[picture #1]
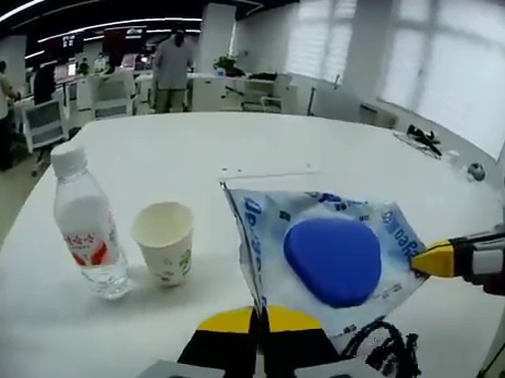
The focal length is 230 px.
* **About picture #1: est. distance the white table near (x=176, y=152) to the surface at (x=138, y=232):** 395 millimetres
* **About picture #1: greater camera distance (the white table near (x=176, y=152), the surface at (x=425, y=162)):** the surface at (x=425, y=162)
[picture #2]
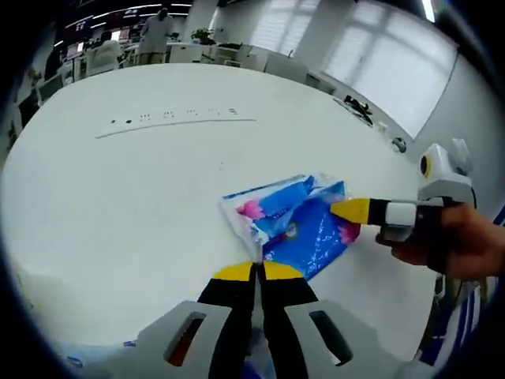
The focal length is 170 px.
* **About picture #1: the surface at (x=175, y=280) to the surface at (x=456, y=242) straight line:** 302 millimetres
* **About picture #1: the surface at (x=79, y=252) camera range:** 166 millimetres
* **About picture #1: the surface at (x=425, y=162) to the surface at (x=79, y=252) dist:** 1287 millimetres
